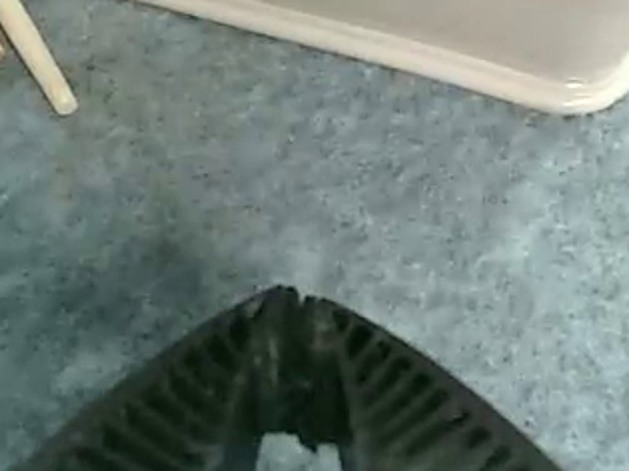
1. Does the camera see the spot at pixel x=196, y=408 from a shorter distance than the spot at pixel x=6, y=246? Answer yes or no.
yes
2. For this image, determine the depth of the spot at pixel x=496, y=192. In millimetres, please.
173 millimeters
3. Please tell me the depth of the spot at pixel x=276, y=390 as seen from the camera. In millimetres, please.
117 millimeters
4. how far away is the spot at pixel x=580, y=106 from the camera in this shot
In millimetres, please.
175 millimeters
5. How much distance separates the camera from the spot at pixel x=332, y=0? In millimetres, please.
170 millimeters
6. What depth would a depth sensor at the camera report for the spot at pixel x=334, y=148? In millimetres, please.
176 millimeters
